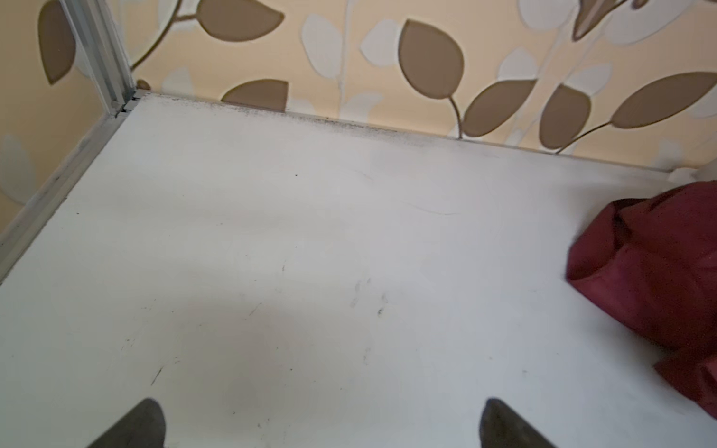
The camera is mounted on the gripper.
Query: Assess if the spot at (190, 246) is at a larger distance from the camera than the spot at (417, 58). Answer yes or no.
Result: No.
Query: Distance between the spot at (190, 246) and the spot at (640, 118) please
Report lengths in m.
Result: 0.625 m.
Query: Tell me how far into the scene the spot at (363, 110) sits, measured from the camera. Report lengths in m.
Result: 0.482 m.
Query: How much depth separates the spot at (274, 431) from the spot at (78, 245)? Report lengths in m.
Result: 0.049 m.
Query: Now find how far the spot at (274, 431) is from the spot at (363, 110). Report lengths in m.
Result: 0.403 m.
Query: If I'm looking through this camera, how far away is the spot at (321, 283)? Report lengths in m.
Result: 0.291 m.
Query: Let me know the depth of the spot at (640, 118). Report lengths in m.
Result: 0.511 m.
